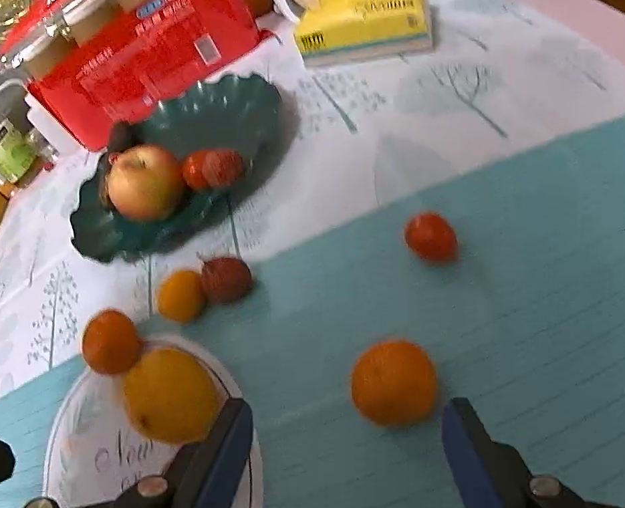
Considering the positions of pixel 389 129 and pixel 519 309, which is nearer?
pixel 519 309

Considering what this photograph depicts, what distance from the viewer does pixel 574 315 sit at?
178 millimetres

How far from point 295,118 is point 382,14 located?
13.5 centimetres

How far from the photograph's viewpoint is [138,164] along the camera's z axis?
30.5cm

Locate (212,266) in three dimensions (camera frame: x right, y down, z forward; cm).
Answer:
(-6.3, 0.7, 25.1)

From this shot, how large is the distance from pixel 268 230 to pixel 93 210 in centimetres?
21.9

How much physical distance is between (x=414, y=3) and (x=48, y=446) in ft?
1.664

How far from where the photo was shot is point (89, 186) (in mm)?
403

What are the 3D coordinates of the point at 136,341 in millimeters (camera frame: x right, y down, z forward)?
(-123, 57, 260)

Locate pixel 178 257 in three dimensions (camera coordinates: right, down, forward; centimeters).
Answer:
(-10.5, 0.1, 31.0)

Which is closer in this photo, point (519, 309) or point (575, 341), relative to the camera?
point (575, 341)

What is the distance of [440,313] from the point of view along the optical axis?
208mm

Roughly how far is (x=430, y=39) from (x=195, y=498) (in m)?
0.406

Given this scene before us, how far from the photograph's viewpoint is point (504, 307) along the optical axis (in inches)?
7.71

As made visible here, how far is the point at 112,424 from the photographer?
0.244 metres

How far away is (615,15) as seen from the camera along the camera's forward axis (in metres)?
0.322

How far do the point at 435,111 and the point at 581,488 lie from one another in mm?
279

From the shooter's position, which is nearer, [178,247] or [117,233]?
[178,247]

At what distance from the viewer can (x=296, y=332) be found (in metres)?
0.233

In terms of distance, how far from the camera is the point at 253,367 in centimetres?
23.1

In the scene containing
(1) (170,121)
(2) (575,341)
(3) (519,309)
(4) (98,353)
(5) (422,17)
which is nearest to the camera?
(2) (575,341)

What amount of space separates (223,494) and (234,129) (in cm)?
35.0

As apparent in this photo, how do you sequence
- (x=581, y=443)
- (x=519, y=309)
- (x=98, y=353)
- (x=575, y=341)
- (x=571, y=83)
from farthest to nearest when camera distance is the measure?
(x=571, y=83) → (x=98, y=353) → (x=519, y=309) → (x=575, y=341) → (x=581, y=443)
